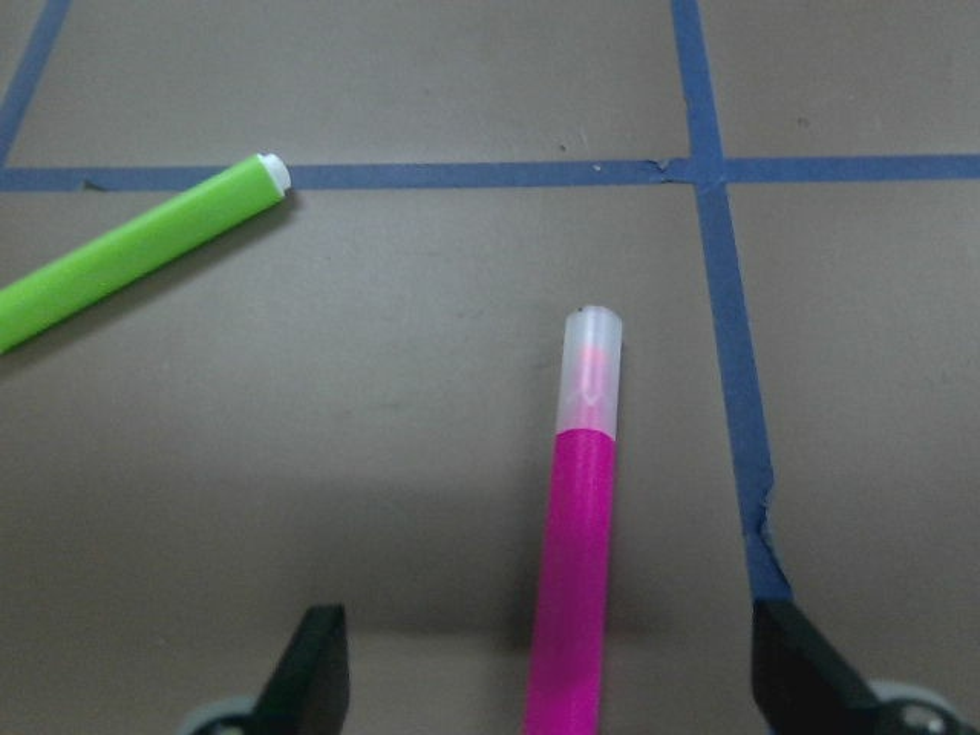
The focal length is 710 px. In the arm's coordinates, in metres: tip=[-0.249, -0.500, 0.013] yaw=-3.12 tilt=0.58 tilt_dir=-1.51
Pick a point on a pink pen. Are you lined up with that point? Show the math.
Pink pen: at (570, 619)
Going straight down, the gripper lands at: (547, 628)
Gap right in the image: about 0.005 m
Gap up in the image: about 0.002 m
Image right, in the arm's axes = (cos(yaw), sin(yaw)) = (cos(-3.12), sin(-3.12)) = (-1.000, -0.022)
Image up, in the arm's axes = (-sin(yaw), cos(yaw)) = (0.022, -1.000)
Move = gap right * image right + gap up * image up = 0.005 * (-1.000, -0.022) + 0.002 * (0.022, -1.000) = (-0.005, -0.002) m
Target = tip + move = (-0.249, -0.500) + (-0.005, -0.002) = (-0.254, -0.502) m
Length of the move = sqrt((-0.005)^2 + (-0.002)^2) = 0.005 m
Lined up (within 0.02 m)? 0.005 < 0.02, so yes
